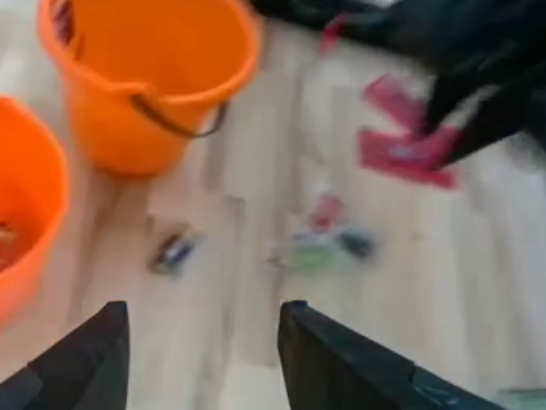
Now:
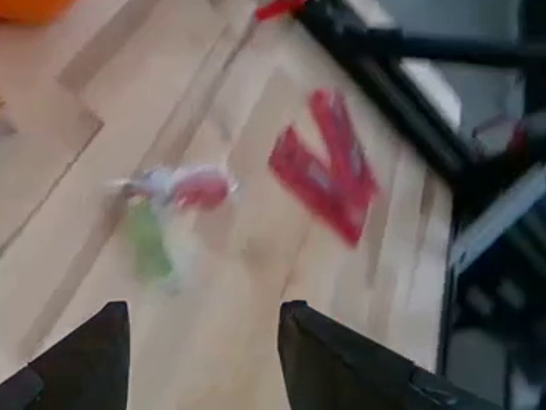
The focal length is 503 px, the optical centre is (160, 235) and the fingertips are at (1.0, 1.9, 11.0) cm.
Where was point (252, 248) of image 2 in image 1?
[376, 233]
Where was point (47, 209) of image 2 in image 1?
[241, 273]
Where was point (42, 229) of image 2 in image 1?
[245, 289]
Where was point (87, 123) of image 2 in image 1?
[232, 204]
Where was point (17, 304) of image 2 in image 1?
[255, 340]
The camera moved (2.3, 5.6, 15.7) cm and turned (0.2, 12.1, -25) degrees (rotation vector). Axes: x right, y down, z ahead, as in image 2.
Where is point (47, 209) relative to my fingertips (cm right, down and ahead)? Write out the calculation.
Match in image 1: (241, 273)
Lens distortion: small
Without the rotation = (241, 273) rotated by (-0.2, -12.1, 25) degrees = (114, 282)
Shift in y = 282 - 209 = 73 px
Pixels from centre = 282 - 235 = 47 px
Depth = (focal length · move down - pixels from centre · move ahead) / shift = (503 · 5.6 - 47 · 15.7) / 73 = (2816.8 - 737.9) / 73 = 2078.9 / 73 = 28.5 cm
Right of the camera = (x - centre x) · depth / focal length = (47 - 160) · 28.5 / 503 = -6.4 cm
Down from the camera = (y - centre y) · depth / focal length = (209 - 235) · 28.5 / 503 = -1.5 cm
From the fingertips = (right, down, depth) - fingertips = (-6.4, -1.5, 28.5) - (1.0, 1.9, 11.0) = (-7.4, -3.4, 17.5) cm
Would closing now pinch that exact spot? no
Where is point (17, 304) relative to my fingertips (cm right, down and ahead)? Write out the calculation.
Match in image 1: (255, 340)
Lens distortion: small
Without the rotation = (255, 340) rotated by (-0.2, -12.1, 25) degrees = (98, 348)
Shift in x = 98 - 17 = 81 px
Pixels from centre = 98 - 160 = -62 px
Depth = (focal length · move right - pixels from centre · move ahead) / shift = (503 · 2.3 - (-62) · 15.7) / 81 = (1156.9 - (-973.4)) / 81 = 2130.3 / 81 = 26.3 cm
Right of the camera = (x - centre x) · depth / focal length = (17 - 160) · 26.3 / 503 = -7.5 cm
Down from the camera = (y - centre y) · depth / focal length = (304 - 235) · 26.3 / 503 = 3.6 cm
From the fingertips = (right, down, depth) - fingertips = (-7.5, 3.6, 26.3) - (1.0, 1.9, 11.0) = (-8.5, 1.7, 15.3) cm
Would closing now pinch that exact spot? no
